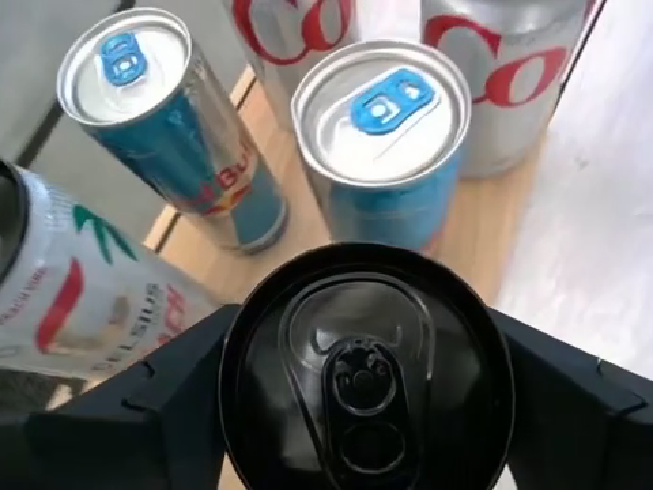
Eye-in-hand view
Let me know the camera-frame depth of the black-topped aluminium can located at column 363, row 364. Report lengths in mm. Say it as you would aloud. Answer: Eighty-one millimetres.
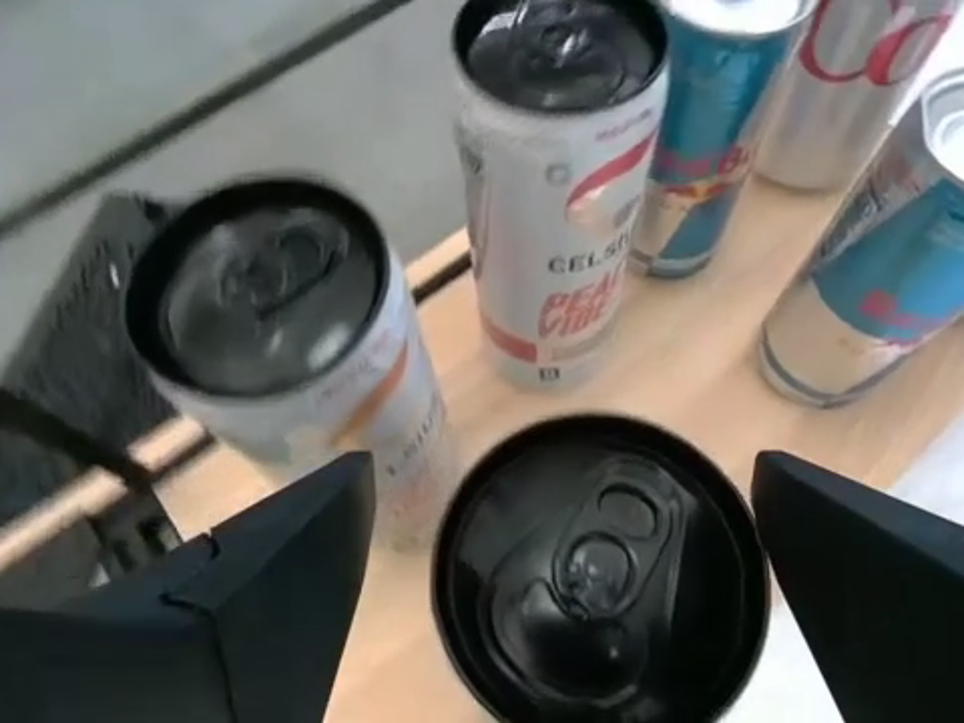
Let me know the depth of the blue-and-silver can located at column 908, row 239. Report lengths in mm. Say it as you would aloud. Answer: One hundred eighty-two millimetres.
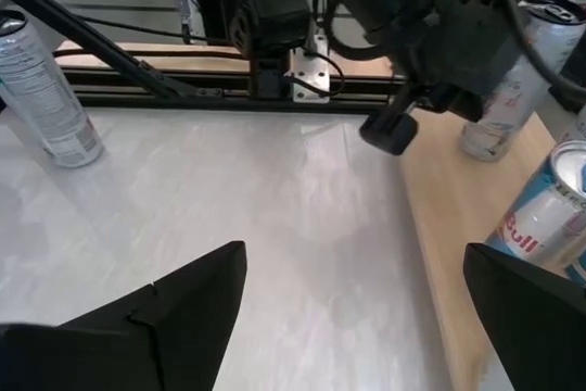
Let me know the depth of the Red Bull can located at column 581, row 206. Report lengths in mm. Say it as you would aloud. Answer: One hundred ninety-six millimetres.
